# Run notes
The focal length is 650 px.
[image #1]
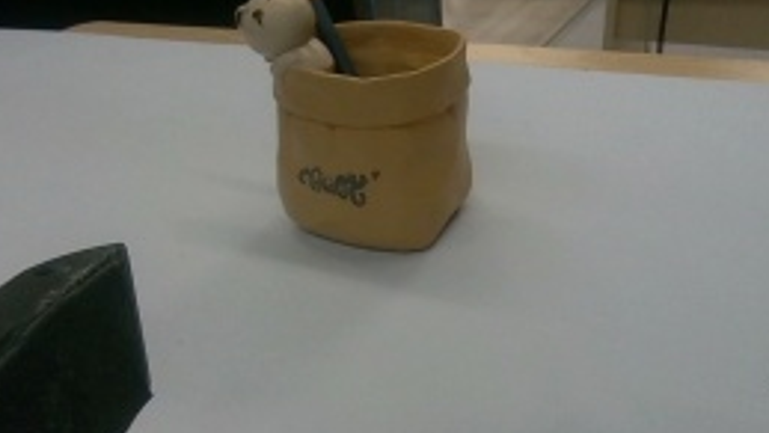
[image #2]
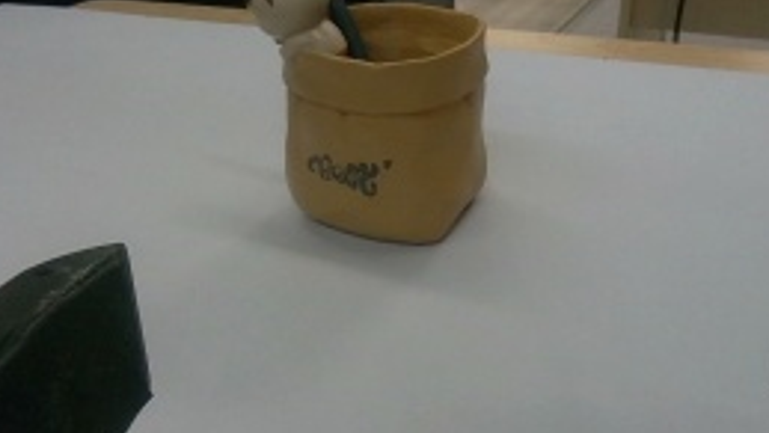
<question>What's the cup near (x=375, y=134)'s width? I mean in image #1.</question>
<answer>approx. 75 millimeters</answer>
